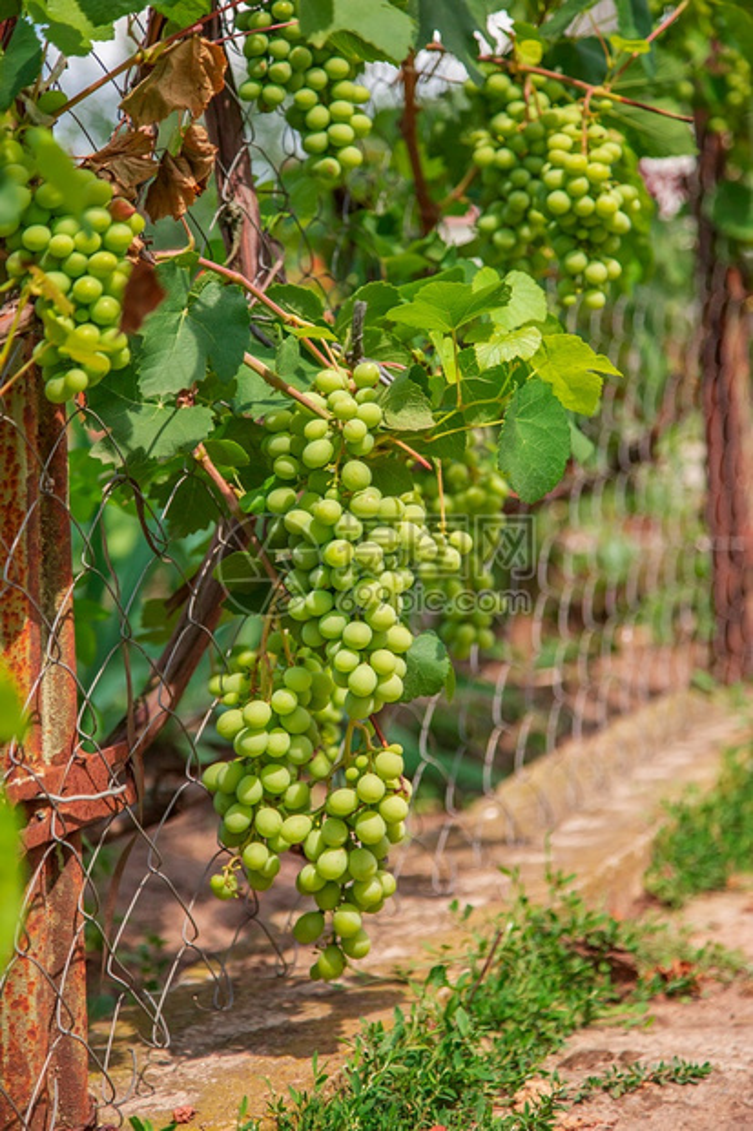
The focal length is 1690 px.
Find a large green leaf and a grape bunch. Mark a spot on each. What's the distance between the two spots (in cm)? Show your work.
Large green leaf: at (192, 332), depth: about 90.5 cm
Grape bunch: at (325, 668), depth: about 95.5 cm
Gap across the image: about 19.6 cm
Depth gap = 95.5 - 90.5 = 5.0 cm
Straight-line distance = sqrt(gap across the image^2 + depth gap^2) = sqrt(19.6^2 + 5.0^2) = 20.2 cm
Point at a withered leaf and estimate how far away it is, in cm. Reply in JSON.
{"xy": [179, 83], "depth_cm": 88.7}
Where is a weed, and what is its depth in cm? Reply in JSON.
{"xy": [639, 1079], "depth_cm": 104.1}
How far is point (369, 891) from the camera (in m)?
0.931
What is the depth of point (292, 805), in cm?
92.3
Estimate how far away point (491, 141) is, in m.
1.159
